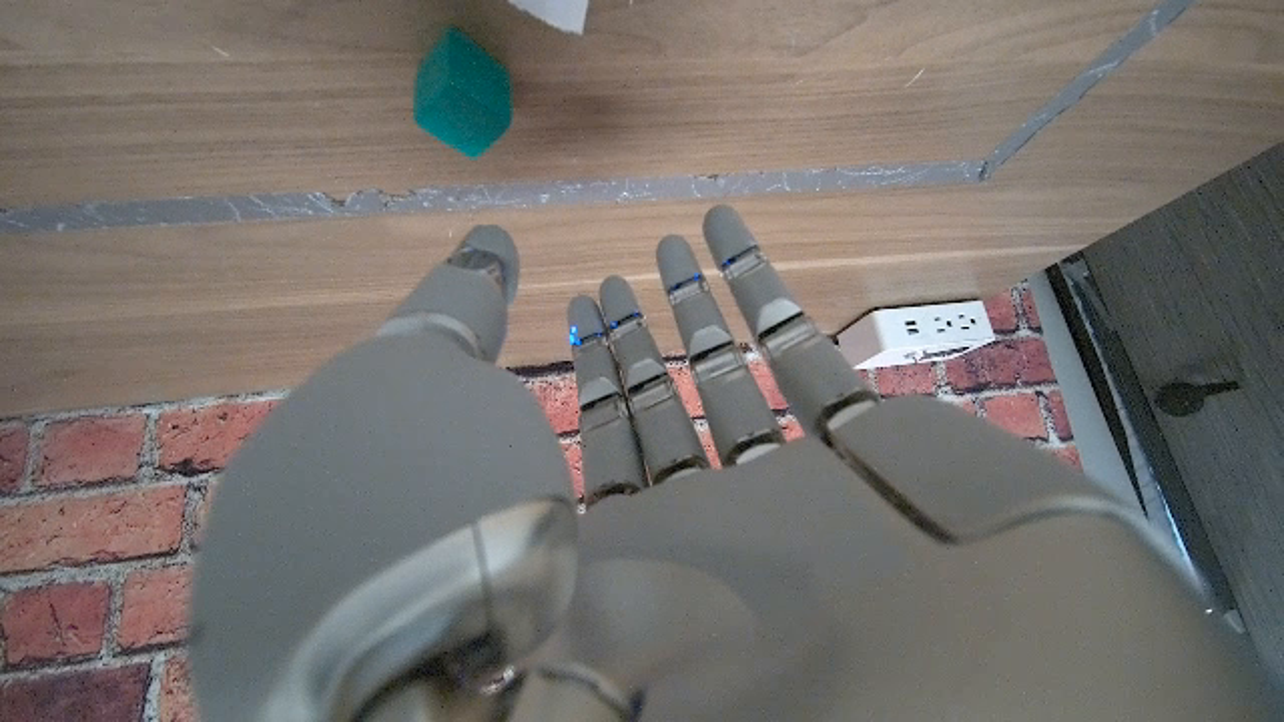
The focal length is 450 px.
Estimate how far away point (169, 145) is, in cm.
18.2
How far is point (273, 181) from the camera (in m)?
0.206
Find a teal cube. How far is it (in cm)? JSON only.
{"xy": [464, 93], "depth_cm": 15.0}
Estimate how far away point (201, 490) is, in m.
0.418
